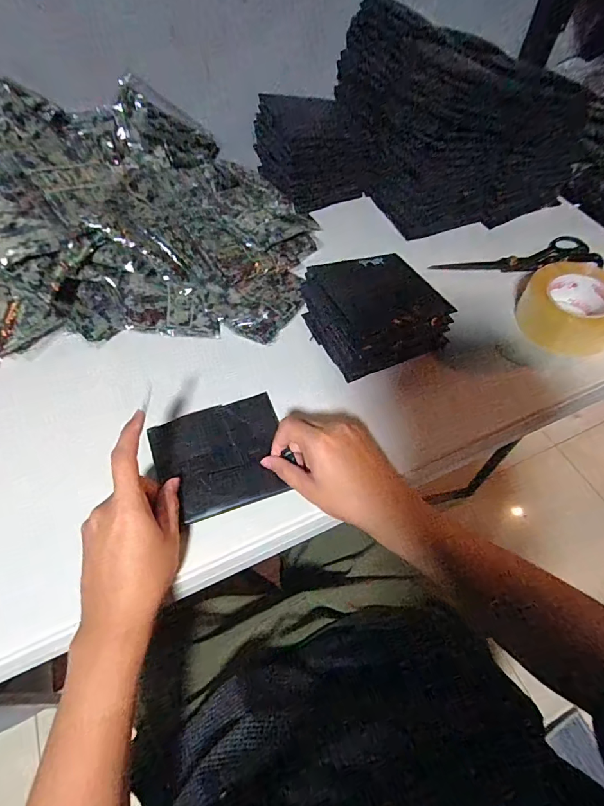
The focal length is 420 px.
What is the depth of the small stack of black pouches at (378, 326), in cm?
51.9
